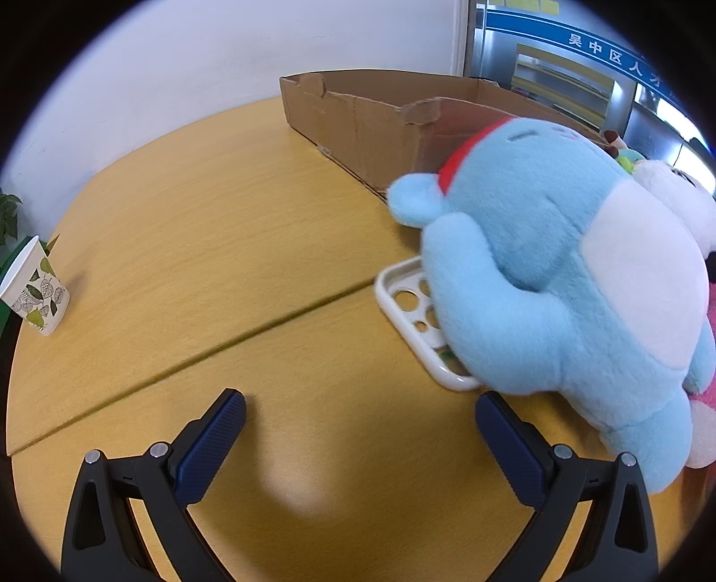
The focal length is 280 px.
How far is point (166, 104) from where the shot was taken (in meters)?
0.461

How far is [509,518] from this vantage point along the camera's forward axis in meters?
0.090

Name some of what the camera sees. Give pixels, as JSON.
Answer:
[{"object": "blue plush", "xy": [560, 278]}, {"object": "white tray", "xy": [403, 296]}, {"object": "cardboard box", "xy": [358, 126]}]
